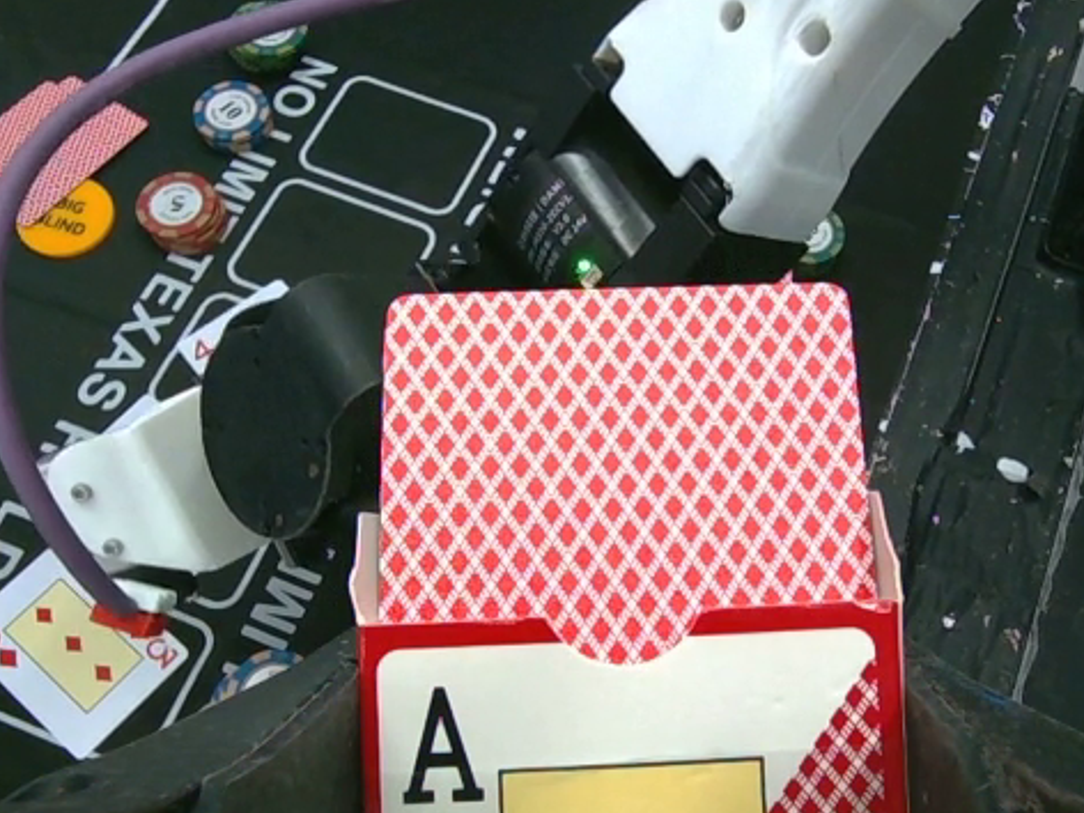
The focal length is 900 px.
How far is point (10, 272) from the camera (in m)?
0.464
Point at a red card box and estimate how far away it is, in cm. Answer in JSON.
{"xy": [625, 478], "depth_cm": 11.5}
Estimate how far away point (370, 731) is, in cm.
10.3
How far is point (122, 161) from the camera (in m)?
0.488
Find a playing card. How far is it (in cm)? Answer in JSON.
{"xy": [79, 674], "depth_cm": 40.3}
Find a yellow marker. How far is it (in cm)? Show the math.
Pixel: (79, 221)
Edge pixels: (35, 251), (111, 200)
Apparent size = sqrt((111 - 35)^2 + (251 - 200)^2) = 92 px
Actual size ≈ 4.7 cm
Depth = focal length * actual size / apparent size = 900 * 4.7 / 92 = 46.0 cm
